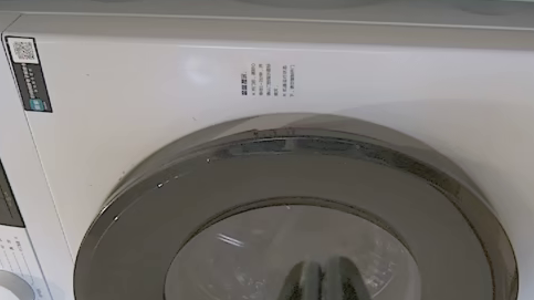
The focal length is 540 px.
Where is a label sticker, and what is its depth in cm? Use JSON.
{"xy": [23, 52], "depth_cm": 44.4}
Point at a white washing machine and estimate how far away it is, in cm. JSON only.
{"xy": [175, 135], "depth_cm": 49.3}
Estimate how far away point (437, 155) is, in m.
0.497
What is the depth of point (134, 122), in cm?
48.3
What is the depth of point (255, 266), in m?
0.611
